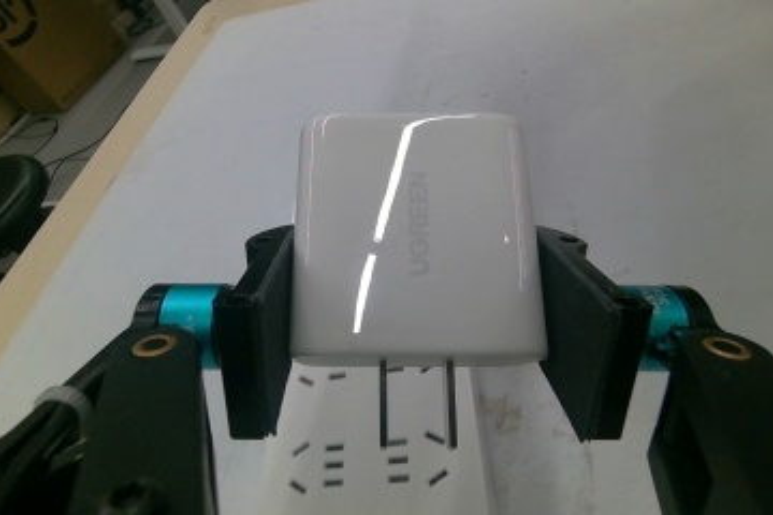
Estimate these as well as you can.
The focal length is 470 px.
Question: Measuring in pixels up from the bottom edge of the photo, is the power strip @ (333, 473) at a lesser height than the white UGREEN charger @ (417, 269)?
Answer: yes

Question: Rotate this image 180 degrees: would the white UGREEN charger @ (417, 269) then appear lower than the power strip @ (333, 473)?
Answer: yes

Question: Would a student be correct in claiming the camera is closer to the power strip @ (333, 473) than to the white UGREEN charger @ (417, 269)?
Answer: no

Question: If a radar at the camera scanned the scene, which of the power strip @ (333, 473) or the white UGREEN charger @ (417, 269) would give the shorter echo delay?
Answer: the white UGREEN charger

